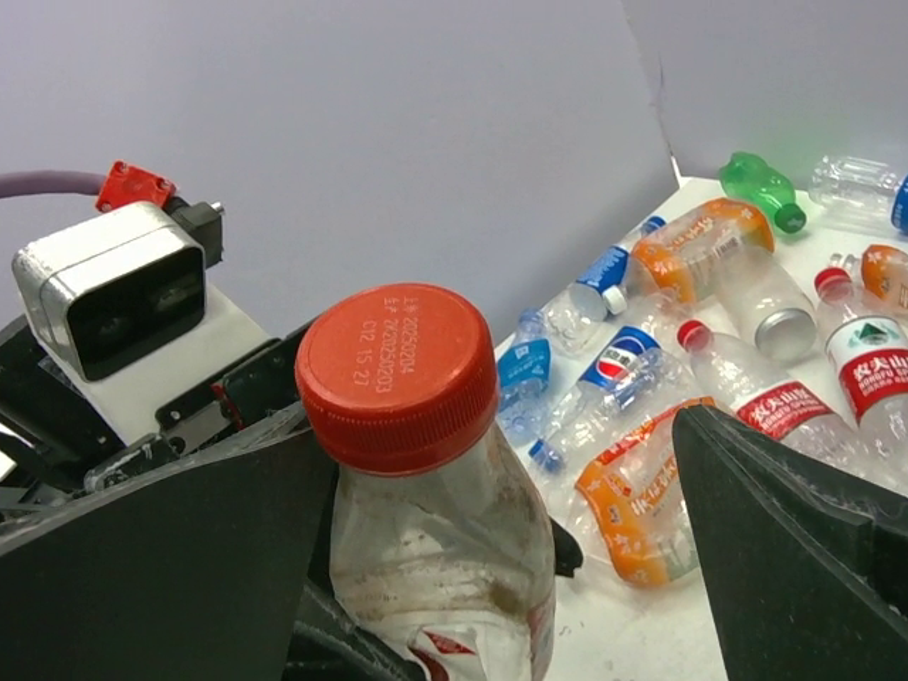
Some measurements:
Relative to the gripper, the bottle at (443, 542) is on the left.
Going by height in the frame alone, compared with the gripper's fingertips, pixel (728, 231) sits higher.
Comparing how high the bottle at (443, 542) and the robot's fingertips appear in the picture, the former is lower.
